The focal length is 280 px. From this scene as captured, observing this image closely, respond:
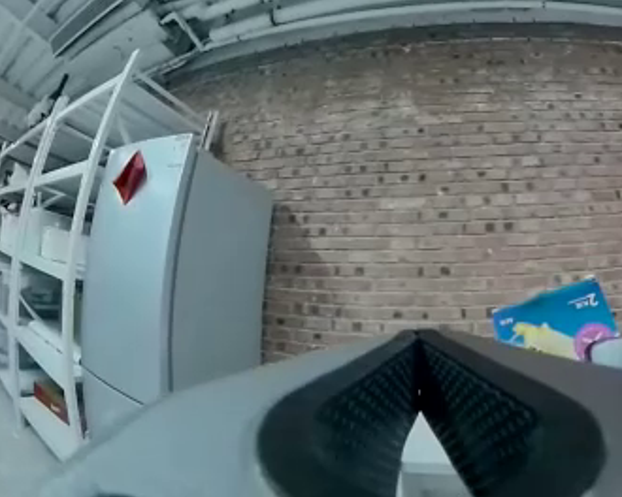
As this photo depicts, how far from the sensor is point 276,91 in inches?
61.45

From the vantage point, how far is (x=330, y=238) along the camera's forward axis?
50.86 inches

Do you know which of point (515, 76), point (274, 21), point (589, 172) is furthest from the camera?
point (274, 21)

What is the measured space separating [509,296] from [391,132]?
91.2 centimetres

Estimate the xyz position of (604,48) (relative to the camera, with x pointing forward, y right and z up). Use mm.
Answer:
(723, 1516, 1072)

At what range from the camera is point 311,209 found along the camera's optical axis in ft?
4.429

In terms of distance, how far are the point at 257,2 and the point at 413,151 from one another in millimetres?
1197

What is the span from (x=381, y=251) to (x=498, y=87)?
38.97 inches

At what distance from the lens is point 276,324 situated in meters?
1.362

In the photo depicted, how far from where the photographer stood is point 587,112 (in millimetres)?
789

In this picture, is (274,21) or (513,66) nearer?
(513,66)

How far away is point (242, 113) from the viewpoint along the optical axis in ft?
5.373

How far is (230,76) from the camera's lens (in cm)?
175.7

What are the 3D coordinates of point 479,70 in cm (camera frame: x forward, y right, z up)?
(104.9, 79.6, 89.2)

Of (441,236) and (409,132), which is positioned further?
(409,132)

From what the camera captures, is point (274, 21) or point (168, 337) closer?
point (168, 337)

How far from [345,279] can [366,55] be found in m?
1.219

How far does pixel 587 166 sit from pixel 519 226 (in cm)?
44.7

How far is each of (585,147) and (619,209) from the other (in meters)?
0.329

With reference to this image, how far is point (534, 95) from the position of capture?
0.916 m

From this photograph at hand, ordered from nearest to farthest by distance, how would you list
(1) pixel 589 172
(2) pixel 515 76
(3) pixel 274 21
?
(1) pixel 589 172, (2) pixel 515 76, (3) pixel 274 21

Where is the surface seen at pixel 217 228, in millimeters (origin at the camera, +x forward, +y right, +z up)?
(1055, -335, 65)

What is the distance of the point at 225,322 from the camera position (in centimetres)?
110.6
